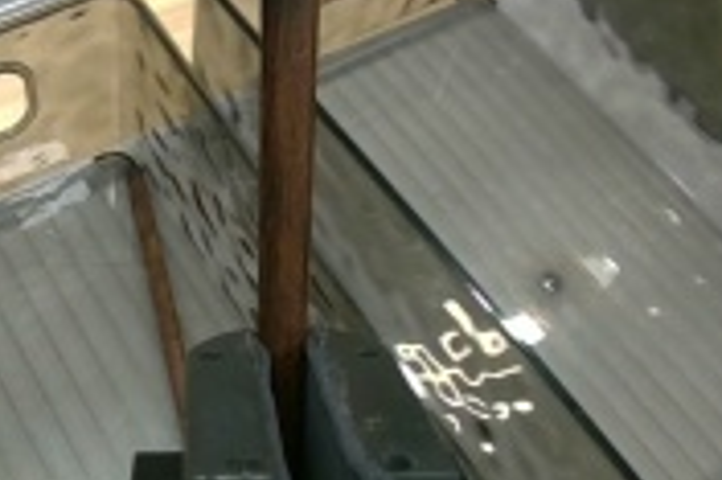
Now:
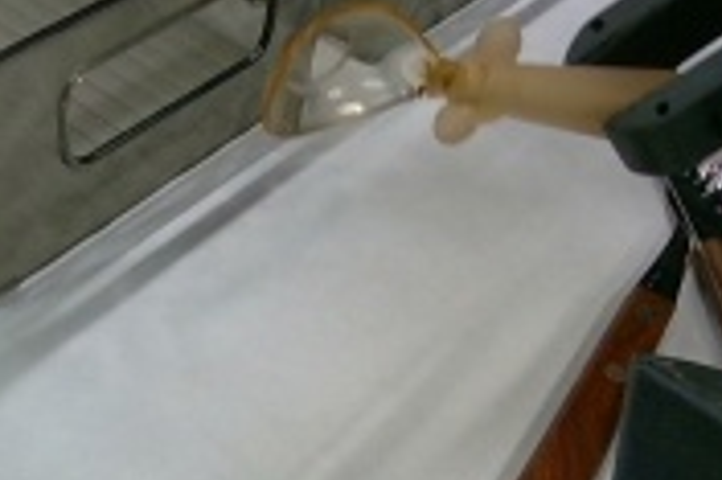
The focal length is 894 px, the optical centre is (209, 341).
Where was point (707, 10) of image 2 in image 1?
moved
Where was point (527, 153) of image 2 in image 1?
out of view
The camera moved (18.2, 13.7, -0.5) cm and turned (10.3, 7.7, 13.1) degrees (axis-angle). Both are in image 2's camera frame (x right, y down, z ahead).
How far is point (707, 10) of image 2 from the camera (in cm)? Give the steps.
Match in image 1: it moved, so can't triangulate
Depth by eye ≈ 19.4 cm
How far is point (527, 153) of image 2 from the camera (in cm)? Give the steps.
Match in image 1: out of view, so can't triangulate
Depth by eye ≈ 30.5 cm
